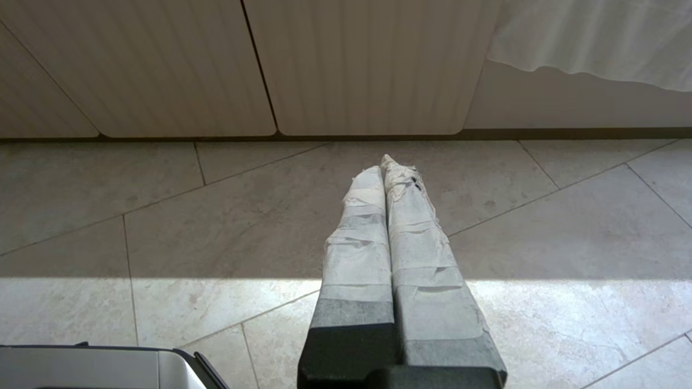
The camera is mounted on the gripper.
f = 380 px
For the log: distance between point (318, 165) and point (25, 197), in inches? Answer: Looks like 26.7 in.
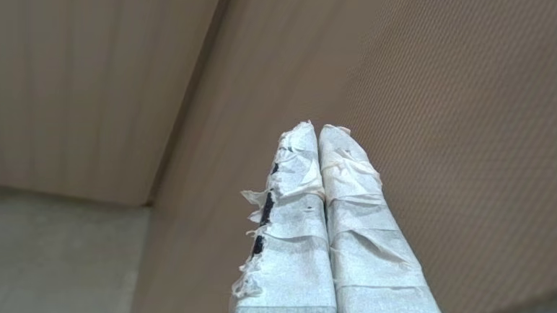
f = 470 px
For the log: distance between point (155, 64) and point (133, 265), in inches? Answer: Looks like 17.7 in.
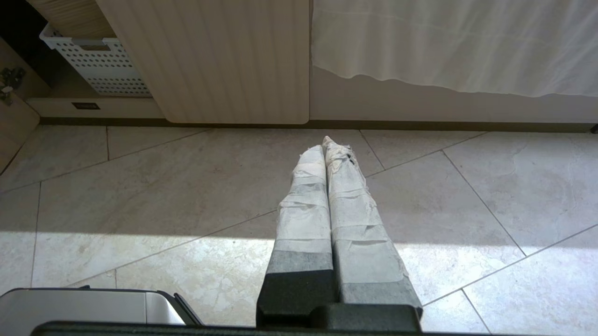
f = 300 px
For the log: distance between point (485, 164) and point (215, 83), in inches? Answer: Looks like 30.0 in.
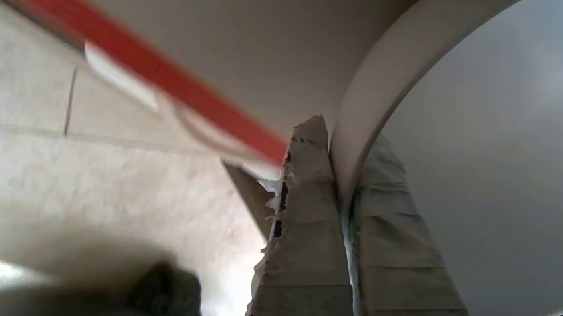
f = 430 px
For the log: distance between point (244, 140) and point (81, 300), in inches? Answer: Looks like 24.3 in.
